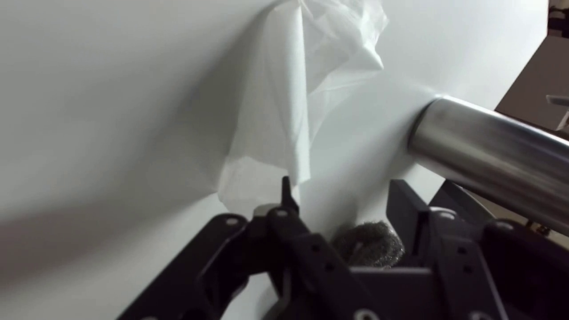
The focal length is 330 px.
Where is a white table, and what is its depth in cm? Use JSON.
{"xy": [111, 102], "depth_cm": 17.7}
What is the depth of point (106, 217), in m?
0.208
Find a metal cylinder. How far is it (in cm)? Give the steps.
Pixel: (494, 151)
Edges: (484, 194), (518, 122)
Size in the image = √((518 - 484)² + (194 - 122)²) = 80 px
Actual size ≈ 8.7 cm
Depth = focal length · actual size / size in the image = 330 · 8.7 / 80 = 35.9 cm
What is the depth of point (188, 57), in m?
0.190
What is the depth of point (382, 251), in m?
0.384
